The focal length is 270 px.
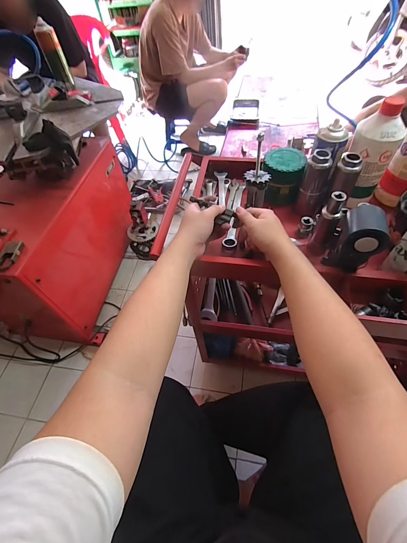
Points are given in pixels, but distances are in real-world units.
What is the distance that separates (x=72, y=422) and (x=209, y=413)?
0.565m

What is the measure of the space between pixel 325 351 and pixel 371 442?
105 millimetres

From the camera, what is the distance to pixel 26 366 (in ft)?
3.894

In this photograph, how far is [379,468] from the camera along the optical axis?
22.3cm

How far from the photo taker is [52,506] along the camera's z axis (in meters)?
0.189

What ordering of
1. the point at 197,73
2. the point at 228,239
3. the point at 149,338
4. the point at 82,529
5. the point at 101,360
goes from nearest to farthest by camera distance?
the point at 82,529, the point at 101,360, the point at 149,338, the point at 228,239, the point at 197,73

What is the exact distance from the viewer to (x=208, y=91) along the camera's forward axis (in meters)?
1.812

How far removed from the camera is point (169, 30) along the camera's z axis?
5.252ft

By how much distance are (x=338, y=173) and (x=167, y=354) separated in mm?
515

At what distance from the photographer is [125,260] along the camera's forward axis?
1.504 m

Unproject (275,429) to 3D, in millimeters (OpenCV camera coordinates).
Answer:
(163, 359, 610)

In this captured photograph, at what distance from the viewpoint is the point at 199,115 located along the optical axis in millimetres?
1971

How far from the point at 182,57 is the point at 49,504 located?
2167mm

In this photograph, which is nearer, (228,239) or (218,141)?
(228,239)

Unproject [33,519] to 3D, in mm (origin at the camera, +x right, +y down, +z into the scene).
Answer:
(-114, 167, 180)

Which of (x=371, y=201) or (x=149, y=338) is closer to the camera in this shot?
(x=149, y=338)

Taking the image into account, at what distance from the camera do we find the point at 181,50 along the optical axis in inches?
67.73

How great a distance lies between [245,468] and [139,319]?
0.852m

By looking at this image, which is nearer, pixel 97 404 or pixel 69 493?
pixel 69 493

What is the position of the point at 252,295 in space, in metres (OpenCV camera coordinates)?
(0.157, 0.076, 0.850)

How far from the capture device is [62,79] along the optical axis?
107.2 cm

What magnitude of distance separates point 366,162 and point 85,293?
4.432ft

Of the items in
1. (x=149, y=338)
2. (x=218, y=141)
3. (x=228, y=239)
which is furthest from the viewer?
(x=218, y=141)
